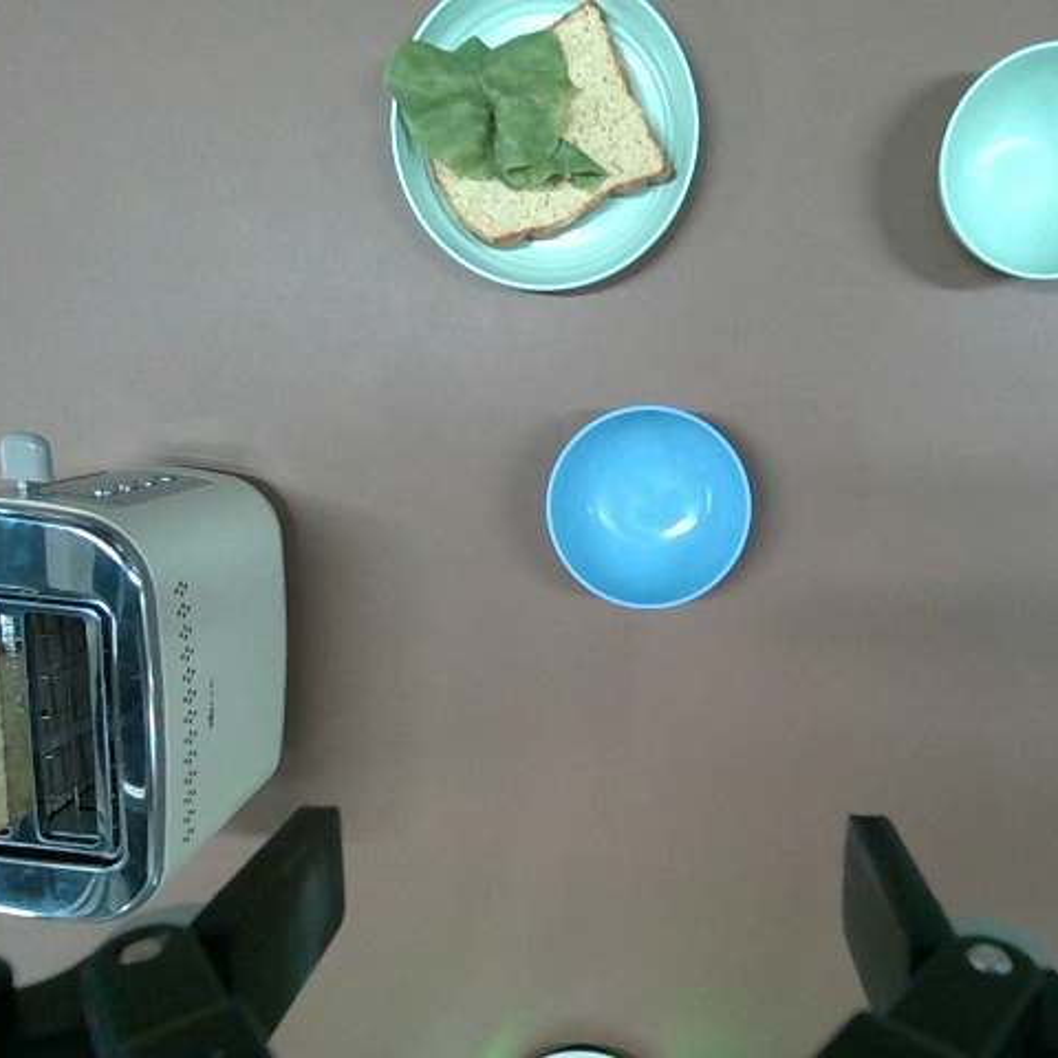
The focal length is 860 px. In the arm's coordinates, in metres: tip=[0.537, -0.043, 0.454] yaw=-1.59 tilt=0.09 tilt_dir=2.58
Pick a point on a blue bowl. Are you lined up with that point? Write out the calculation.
Blue bowl: pixel (649, 505)
Where the gripper would land: (662, 522)
Gap right in the picture ≈ -0.009 m
Gap up in the picture ≈ 0.013 m
Picture right, in the arm's axes = (cos(yaw), sin(yaw)) = (cos(-1.59), sin(-1.59)) = (-0.019, -1.000)
Picture up, in the arm's axes = (-sin(yaw), cos(yaw)) = (1.000, -0.019)
Move = gap right * picture right + gap up * picture up = -0.009 * (-0.019, -1.000) + 0.013 * (1.000, -0.019) = (0.013, 0.009) m
Target = tip + move = (0.537, -0.043) + (0.013, 0.009) = (0.550, -0.034) m
Distance to move = sqrt(0.013^2 + 0.009^2) = 0.016 m
Lined up (within 0.02 m)? 0.016 < 0.02, so yes
